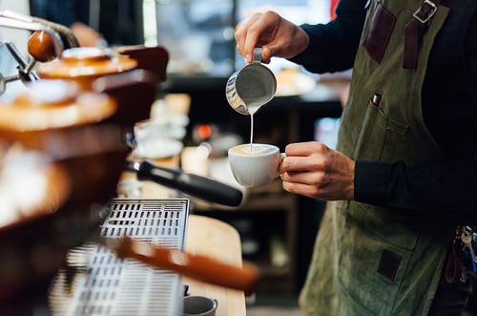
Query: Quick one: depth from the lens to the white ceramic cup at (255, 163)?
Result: 1.5 m
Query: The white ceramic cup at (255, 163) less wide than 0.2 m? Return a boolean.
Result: True
